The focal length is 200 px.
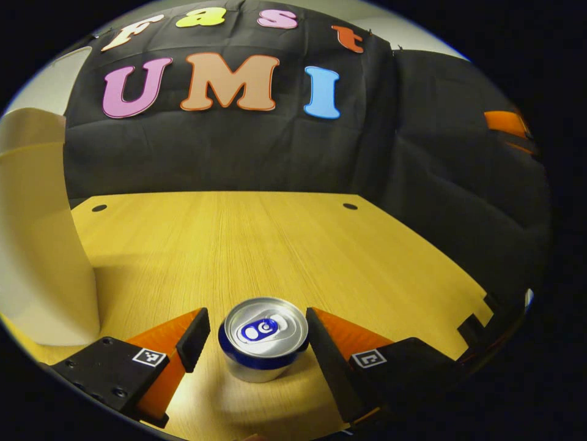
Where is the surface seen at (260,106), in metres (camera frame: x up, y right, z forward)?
(0.449, -0.096, 0.556)

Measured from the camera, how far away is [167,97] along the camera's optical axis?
0.424 metres

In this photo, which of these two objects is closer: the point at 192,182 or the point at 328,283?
the point at 328,283

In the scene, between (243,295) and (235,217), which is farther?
(235,217)

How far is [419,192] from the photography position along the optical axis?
0.737 meters

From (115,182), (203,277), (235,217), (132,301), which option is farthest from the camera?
(115,182)

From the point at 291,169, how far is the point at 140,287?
25.74 inches

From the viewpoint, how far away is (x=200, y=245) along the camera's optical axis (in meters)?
0.301

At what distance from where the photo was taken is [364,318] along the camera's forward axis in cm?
21.2

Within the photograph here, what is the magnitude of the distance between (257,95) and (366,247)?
634 millimetres

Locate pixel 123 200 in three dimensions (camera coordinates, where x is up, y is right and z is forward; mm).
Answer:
(70, -492, 404)

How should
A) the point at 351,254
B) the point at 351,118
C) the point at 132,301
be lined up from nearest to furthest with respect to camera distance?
the point at 132,301, the point at 351,254, the point at 351,118

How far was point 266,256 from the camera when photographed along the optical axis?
30.8cm

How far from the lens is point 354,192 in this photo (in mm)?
834

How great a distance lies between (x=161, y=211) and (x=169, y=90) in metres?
0.498

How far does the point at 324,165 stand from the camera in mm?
743

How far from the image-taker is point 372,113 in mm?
685

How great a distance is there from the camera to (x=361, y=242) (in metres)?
0.391

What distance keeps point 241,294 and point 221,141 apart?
22.64 inches

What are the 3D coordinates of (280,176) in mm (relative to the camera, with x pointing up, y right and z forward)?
(192, -47, 719)

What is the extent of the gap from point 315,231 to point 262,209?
0.157 metres

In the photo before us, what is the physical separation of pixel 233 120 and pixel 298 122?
0.233 meters

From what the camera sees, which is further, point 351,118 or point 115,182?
point 351,118
